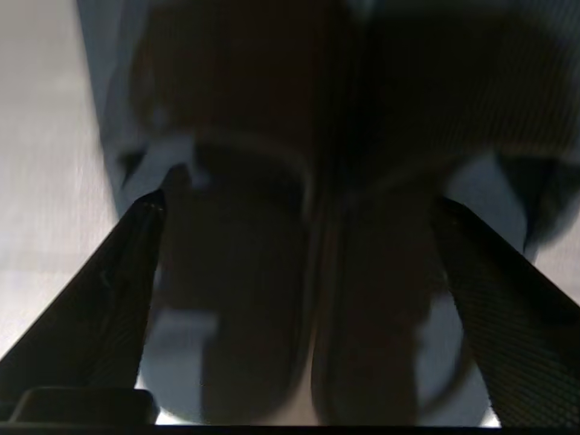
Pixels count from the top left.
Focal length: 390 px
(1) Depth to the spot at x=240, y=357, please.
[a] 17.1 cm [b] 34.6 cm
Solution: [a]
(2) Depth to the spot at x=179, y=340, please.
[a] 27.6 cm [b] 16.8 cm
Solution: [b]
(3) Depth to the spot at x=493, y=180, please.
[a] 15.7 cm [b] 32.6 cm [c] 67.6 cm [d] 140.1 cm
Solution: [a]
(4) Depth to the spot at x=311, y=408, please.
[a] 9.7 cm [b] 33.0 cm [c] 17.9 cm
Solution: [c]
(5) Depth to the spot at x=130, y=51, please.
[a] 10.5 cm [b] 14.7 cm [c] 7.4 cm
Solution: [b]
